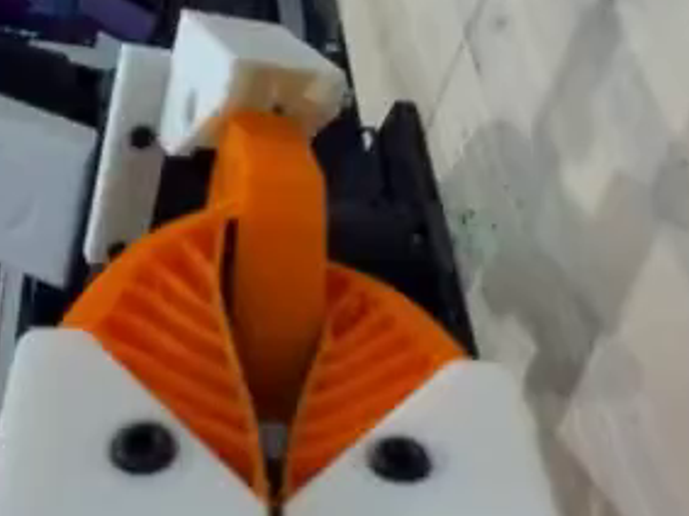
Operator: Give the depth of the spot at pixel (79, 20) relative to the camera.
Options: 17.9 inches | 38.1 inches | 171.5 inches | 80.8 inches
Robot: 80.8 inches
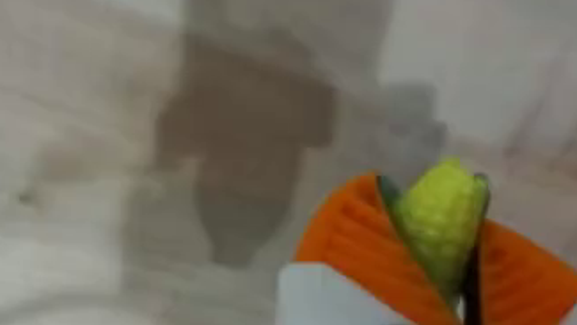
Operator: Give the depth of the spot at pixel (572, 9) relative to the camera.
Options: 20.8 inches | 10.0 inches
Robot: 10.0 inches
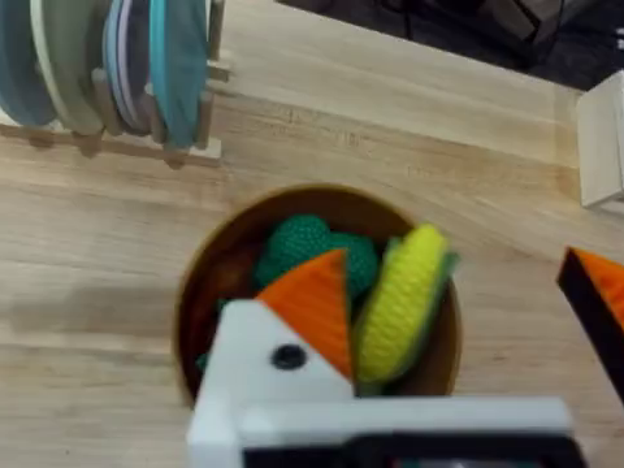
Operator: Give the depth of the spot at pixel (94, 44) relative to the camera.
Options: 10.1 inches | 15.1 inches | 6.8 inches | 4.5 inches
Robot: 10.1 inches
